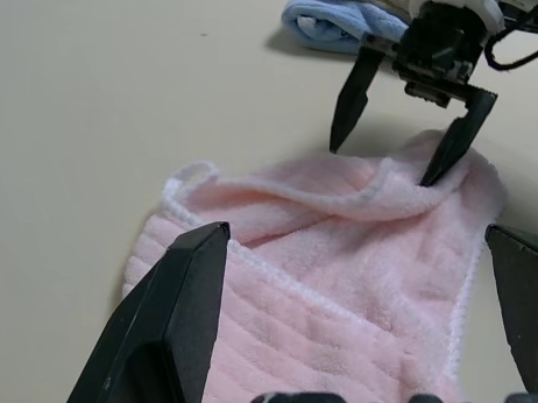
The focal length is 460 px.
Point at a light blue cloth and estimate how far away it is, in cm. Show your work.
Pixel: (331, 22)
Endpoints: (330, 50), (353, 2)
Size in the image = √((353 − 330)² + (50 − 2)²) = 53 px
True size ≈ 5.6 cm
Depth = focal length × true size ÷ size in the image = 460 × 5.6 ÷ 53 = 48.6 cm
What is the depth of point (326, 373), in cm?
22.0
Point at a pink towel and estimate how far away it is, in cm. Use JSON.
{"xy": [351, 266], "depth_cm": 26.8}
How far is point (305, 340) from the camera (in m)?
0.23
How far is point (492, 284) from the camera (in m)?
0.28
